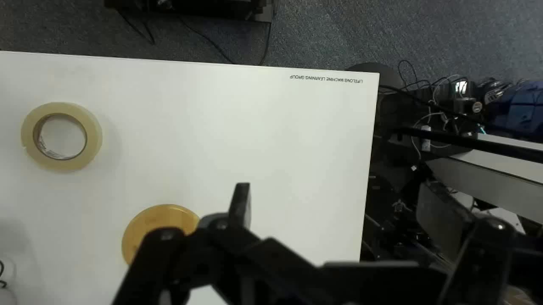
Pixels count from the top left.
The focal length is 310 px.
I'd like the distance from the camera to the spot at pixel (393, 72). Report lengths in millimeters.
Approximately 1370 millimeters.
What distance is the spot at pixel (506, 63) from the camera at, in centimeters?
Estimated at 158.9 centimeters.
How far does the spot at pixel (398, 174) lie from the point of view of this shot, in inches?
Depth: 52.4 inches.
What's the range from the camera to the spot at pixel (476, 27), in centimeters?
Close to 150.7 centimeters.
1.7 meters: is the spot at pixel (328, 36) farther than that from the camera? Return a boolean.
False
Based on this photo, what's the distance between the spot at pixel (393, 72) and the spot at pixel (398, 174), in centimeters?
It comes to 44.9 centimeters.
